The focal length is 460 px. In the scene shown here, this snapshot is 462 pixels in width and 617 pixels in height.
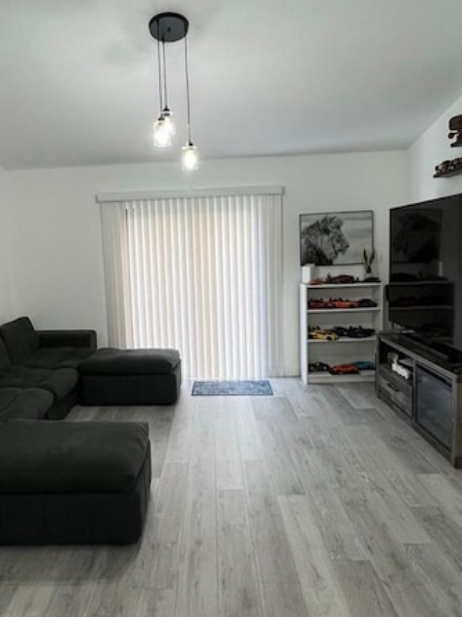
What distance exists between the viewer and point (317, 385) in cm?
504

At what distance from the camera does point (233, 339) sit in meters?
5.35

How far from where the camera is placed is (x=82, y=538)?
2255mm

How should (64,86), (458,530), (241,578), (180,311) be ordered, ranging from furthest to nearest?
(180,311) → (64,86) → (458,530) → (241,578)

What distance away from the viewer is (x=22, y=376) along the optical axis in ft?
12.7

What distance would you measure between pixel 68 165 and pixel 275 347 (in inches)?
123

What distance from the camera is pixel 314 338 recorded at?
5.09 meters

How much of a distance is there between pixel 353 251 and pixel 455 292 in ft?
6.39

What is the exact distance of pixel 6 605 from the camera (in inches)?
72.8

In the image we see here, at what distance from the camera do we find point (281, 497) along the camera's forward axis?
277cm

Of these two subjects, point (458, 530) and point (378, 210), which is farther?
point (378, 210)

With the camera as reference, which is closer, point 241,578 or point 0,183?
point 241,578

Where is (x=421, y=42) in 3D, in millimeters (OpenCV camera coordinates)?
(1229, -1765, 3193)

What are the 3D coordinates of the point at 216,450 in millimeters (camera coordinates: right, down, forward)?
(-132, 1044, 3412)

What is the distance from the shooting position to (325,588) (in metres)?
2.02

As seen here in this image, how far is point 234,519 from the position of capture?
8.29 ft

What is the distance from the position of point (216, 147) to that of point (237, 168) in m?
0.45

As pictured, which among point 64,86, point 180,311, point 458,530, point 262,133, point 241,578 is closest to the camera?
point 241,578

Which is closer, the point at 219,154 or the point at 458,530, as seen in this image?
the point at 458,530

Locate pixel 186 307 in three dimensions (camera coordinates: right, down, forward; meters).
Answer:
(-0.56, -0.01, 5.28)

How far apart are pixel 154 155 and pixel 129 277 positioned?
1.38 meters

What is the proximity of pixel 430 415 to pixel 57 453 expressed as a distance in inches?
104

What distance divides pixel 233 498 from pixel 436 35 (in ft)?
10.5
